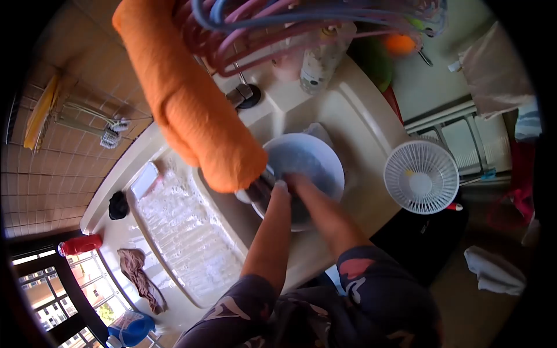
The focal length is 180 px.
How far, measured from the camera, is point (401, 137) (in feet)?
1.422

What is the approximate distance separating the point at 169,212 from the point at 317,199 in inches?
16.98

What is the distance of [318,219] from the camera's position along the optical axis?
1.303 ft

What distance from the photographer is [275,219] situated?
39.8 cm

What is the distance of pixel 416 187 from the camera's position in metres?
0.345

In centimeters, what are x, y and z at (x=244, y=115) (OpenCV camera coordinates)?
(-8.0, -16.8, 44.8)

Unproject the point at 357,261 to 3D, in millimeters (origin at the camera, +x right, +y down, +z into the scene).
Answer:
(133, 133, 242)

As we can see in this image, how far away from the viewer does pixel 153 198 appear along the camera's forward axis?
0.476m

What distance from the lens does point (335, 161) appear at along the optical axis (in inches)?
18.88

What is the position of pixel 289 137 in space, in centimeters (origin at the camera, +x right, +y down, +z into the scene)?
(4.6, -12.6, 53.7)

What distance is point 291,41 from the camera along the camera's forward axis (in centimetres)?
32.1

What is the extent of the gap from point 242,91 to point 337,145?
1.300 feet

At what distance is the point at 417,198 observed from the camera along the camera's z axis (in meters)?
0.358

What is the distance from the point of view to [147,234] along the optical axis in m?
0.465

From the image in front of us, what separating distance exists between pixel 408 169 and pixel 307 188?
0.922 ft

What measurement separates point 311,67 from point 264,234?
14.39 inches
